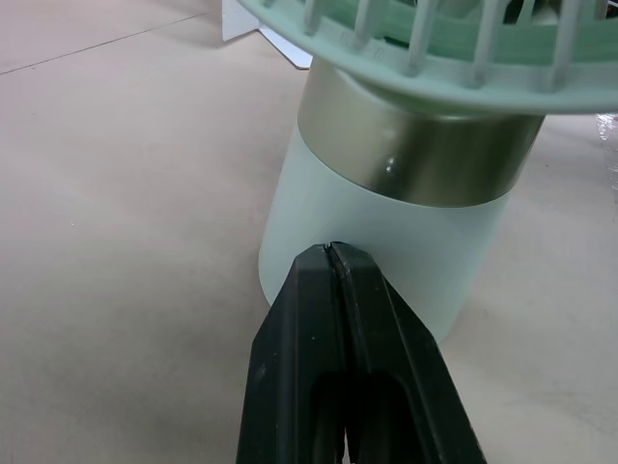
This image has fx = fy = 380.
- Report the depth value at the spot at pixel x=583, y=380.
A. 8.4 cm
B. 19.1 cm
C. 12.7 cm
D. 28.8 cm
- C
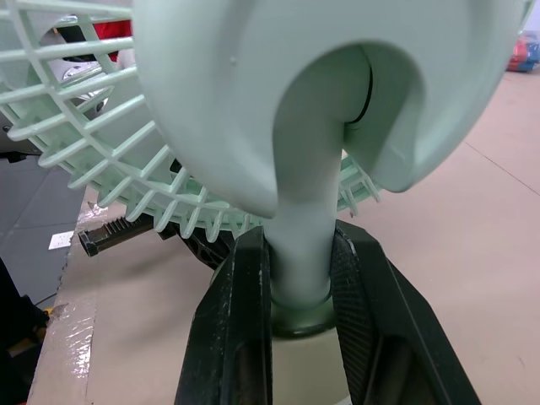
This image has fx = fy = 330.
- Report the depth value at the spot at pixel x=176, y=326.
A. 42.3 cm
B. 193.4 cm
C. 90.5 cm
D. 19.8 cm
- D
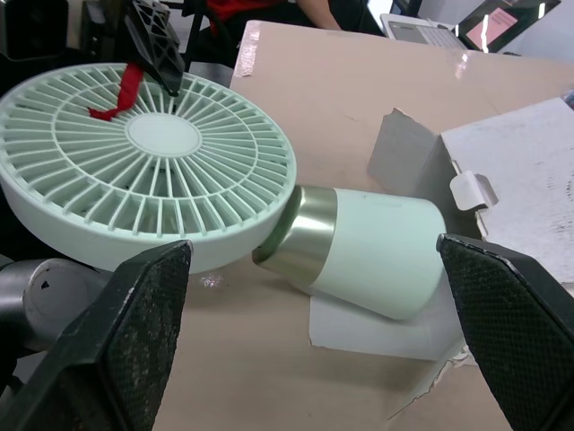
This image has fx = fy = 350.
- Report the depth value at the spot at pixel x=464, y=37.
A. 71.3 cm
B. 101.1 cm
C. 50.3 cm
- B
